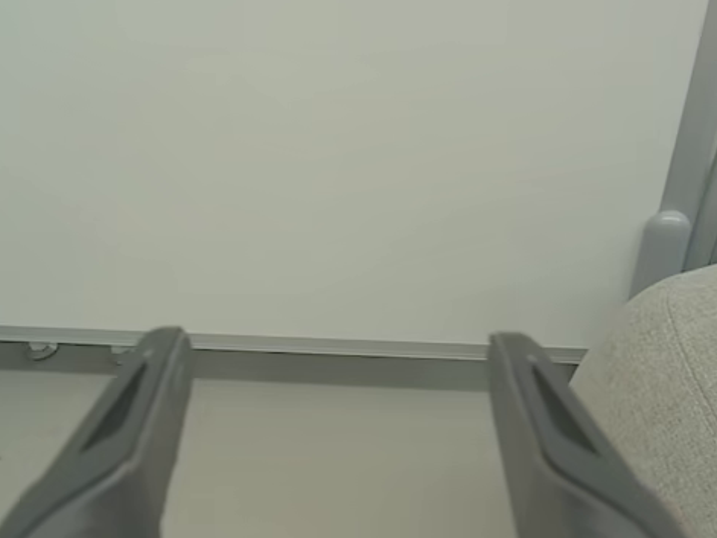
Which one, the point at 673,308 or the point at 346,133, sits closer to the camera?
the point at 673,308

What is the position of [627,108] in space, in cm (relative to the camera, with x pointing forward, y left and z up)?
(64.9, -22.5, 13.3)

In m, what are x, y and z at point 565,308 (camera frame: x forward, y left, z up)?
(0.747, -0.206, -0.040)

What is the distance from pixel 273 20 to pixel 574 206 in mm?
312

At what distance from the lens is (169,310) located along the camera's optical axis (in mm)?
783

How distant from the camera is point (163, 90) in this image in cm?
66.8

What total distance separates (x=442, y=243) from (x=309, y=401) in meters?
0.25

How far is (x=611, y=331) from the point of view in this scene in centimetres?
44.1

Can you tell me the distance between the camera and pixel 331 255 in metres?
0.74

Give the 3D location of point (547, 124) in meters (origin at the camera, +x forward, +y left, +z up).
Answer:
(0.661, -0.161, 0.123)

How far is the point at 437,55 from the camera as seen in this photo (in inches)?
25.15

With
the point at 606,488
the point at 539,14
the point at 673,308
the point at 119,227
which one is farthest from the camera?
the point at 119,227

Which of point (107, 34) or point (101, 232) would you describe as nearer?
point (107, 34)

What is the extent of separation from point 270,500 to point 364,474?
10.0cm

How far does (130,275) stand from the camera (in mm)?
765

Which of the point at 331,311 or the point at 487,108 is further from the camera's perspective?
the point at 331,311

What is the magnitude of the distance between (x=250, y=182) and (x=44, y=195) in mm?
210

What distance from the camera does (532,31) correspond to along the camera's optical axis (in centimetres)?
62.5

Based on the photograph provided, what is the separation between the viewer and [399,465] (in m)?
0.75

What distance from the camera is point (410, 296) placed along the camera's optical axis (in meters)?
0.76

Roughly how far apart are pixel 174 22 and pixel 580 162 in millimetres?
370

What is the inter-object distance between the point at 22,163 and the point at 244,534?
41.6 centimetres

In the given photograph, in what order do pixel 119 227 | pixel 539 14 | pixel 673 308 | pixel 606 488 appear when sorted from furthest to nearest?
pixel 119 227 → pixel 539 14 → pixel 673 308 → pixel 606 488
